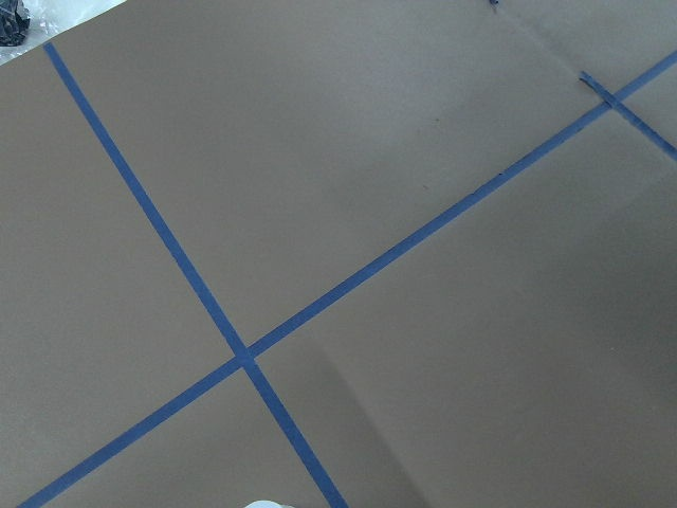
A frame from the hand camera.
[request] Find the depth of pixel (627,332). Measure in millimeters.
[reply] 373 mm
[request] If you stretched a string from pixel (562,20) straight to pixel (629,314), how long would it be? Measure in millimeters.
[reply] 303 mm
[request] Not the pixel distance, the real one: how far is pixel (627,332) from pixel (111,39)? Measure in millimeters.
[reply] 548 mm
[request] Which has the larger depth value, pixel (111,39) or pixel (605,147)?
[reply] pixel (111,39)
